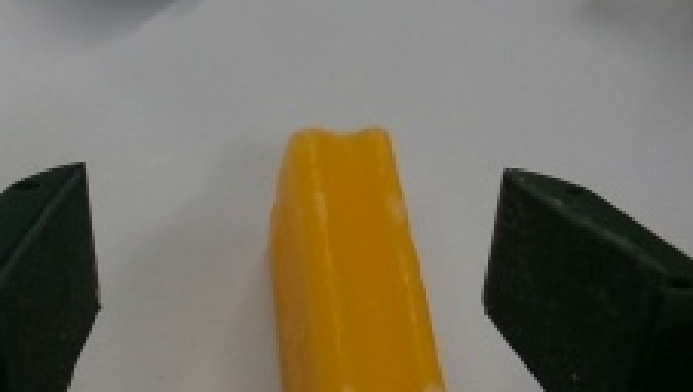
From the viewpoint of this photo, pixel (x=167, y=206) is 24.1cm away.
From where the picture was taken, pixel (x=259, y=29) is about 29.6cm away.
The nearer to the camera, of pixel (x=366, y=264) and pixel (x=234, y=375), is pixel (x=366, y=264).
